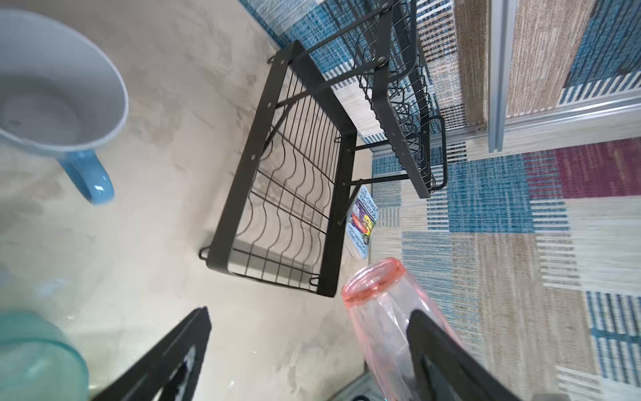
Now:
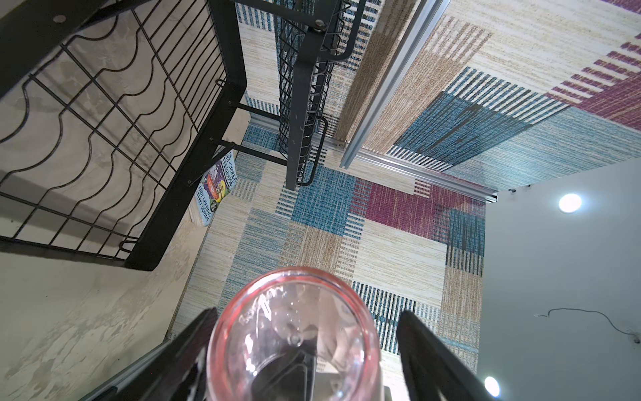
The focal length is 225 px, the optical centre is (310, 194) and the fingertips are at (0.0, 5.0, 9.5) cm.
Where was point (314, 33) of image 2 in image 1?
[379, 69]
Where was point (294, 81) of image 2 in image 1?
[378, 110]
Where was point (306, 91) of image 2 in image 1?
[389, 114]
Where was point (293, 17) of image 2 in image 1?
[362, 69]
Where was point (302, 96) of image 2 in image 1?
[388, 118]
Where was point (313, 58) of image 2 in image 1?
[386, 87]
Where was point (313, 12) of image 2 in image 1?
[373, 56]
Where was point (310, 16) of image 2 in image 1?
[372, 61]
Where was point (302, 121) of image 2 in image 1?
[401, 135]
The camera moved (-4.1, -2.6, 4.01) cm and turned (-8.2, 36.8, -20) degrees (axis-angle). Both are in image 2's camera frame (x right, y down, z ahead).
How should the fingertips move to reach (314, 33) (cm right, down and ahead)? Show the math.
Match in image 1: (379, 69)
Lens distortion: small, but non-square pixels can throw off triangulation
Depth by eye ≈ 21.1 cm
Right of the camera ≈ 0.4 cm
Down from the camera ≈ -14.2 cm
From the fingertips = (right, down, depth) - fingertips = (0.4, -14.2, 21.1) - (0.0, 5.0, 9.5) = (0.4, -19.2, 11.6) cm
If I closed now, would that point be between the fingertips? no
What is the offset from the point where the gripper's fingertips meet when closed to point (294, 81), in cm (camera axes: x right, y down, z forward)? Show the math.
Match in image 1: (378, 110)
Lens distortion: small, but non-square pixels can throw off triangulation
Depth by eye ≈ 20.8 cm
Right of the camera ≈ -1.4 cm
Down from the camera ≈ -9.8 cm
From the fingertips = (right, down, depth) - fingertips = (-1.4, -9.8, 20.8) - (0.0, 5.0, 9.5) = (-1.4, -14.8, 11.3) cm
If I closed now, would that point be between the fingertips? no
